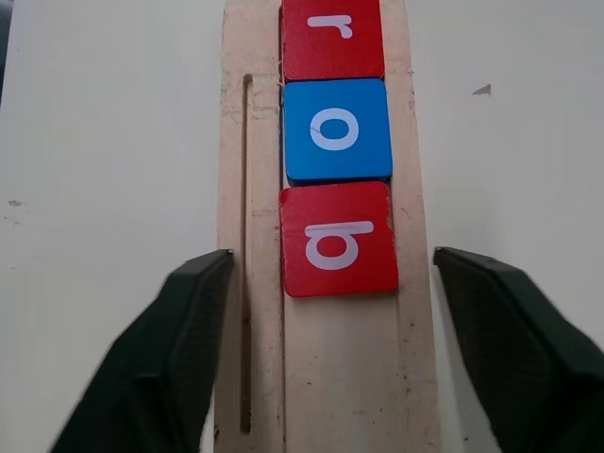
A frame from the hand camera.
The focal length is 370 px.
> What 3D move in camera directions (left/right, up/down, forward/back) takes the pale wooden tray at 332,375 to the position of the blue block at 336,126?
Right by 0.2 centimetres / up by 6.6 centimetres / forward by 0.8 centimetres.
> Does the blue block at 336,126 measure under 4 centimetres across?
Yes.
